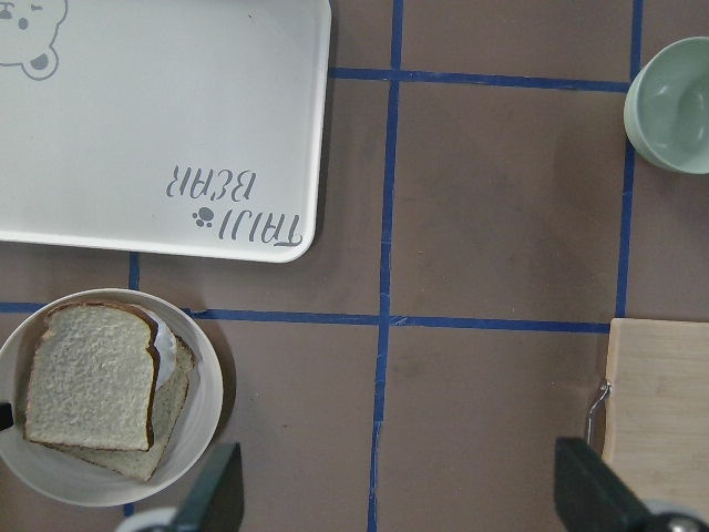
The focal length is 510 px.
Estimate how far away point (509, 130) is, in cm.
49.9
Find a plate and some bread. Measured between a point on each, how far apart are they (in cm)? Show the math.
Plate: pixel (58, 476), depth ≈ 49.1 cm
Bread: pixel (96, 359), depth ≈ 46.0 cm
Gap across the image ≈ 13.0 cm
Depth gap = 49.1 − 46.0 = 3.1 cm
Straight-line distance = √(gap across the image² + depth gap²) = √(13.0² + 3.1²) = 13.4 cm
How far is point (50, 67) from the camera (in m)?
0.483
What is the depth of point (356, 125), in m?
0.494
